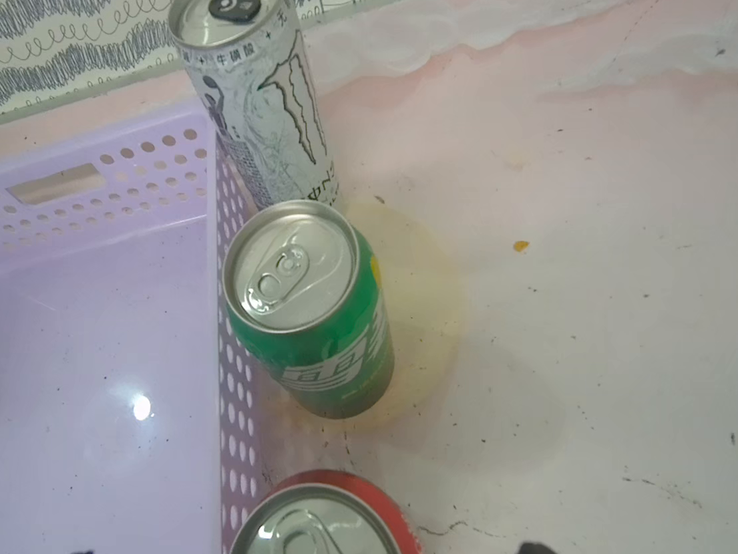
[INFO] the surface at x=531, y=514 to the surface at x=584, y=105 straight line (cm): 25
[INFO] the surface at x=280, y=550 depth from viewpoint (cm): 13
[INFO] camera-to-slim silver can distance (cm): 20
